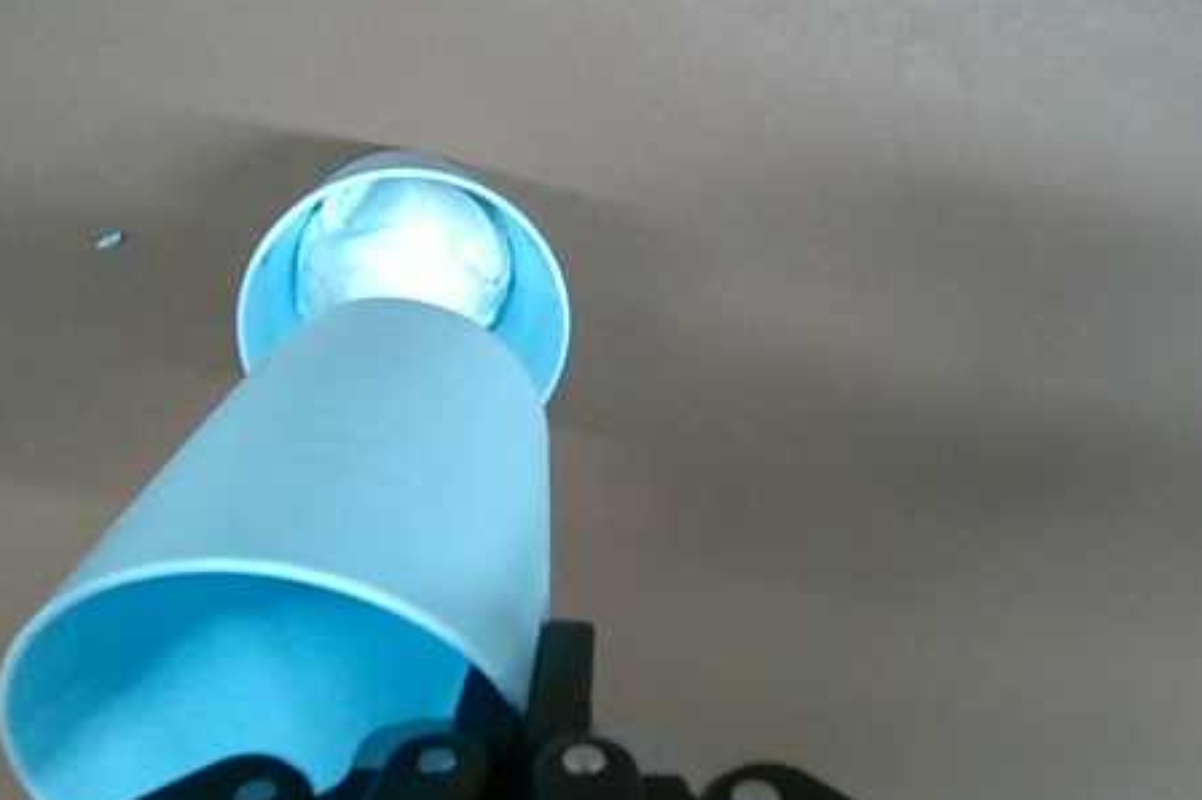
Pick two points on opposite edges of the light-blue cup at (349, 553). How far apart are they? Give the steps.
Real size ~ 6.4 cm
Edges: (181, 448), (529, 666)
Apparent size = sqrt((529 - 181)**2 + (666 - 448)**2) = 411 px
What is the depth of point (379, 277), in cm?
30.4
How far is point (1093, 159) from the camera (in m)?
0.35
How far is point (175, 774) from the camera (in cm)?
17.1
